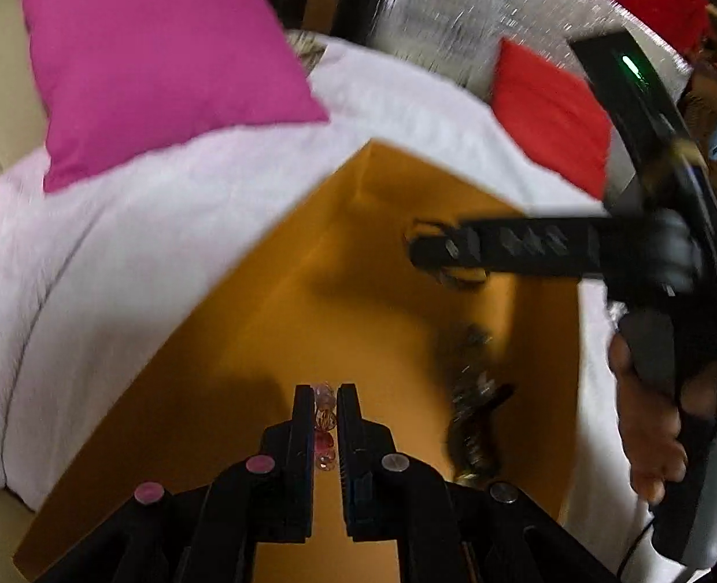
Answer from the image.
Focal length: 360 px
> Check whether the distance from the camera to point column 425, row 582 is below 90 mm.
yes
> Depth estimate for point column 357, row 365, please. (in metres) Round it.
0.21 m from the camera.
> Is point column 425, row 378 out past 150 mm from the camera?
yes
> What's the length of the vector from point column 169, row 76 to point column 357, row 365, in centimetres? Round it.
Somewhere around 34 cm.
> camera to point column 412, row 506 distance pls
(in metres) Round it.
0.06 m.
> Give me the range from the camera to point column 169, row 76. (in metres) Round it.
0.29 m, roughly.
